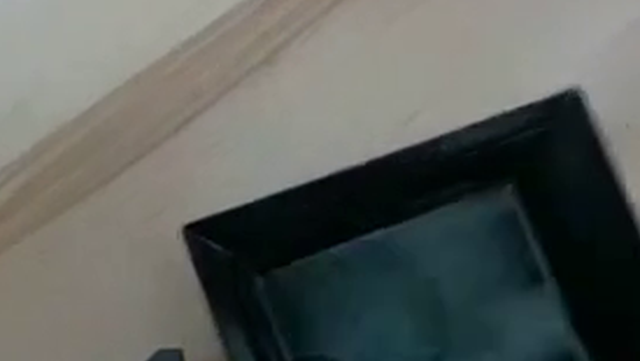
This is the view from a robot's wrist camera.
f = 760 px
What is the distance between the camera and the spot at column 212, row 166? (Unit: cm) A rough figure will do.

12 cm

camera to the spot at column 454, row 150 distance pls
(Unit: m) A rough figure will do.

0.13 m

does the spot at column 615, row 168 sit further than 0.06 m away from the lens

Yes

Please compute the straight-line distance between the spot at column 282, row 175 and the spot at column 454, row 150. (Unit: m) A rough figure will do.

0.03 m

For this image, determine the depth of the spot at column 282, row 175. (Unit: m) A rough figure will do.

0.13 m

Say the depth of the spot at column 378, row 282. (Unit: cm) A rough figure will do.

12 cm

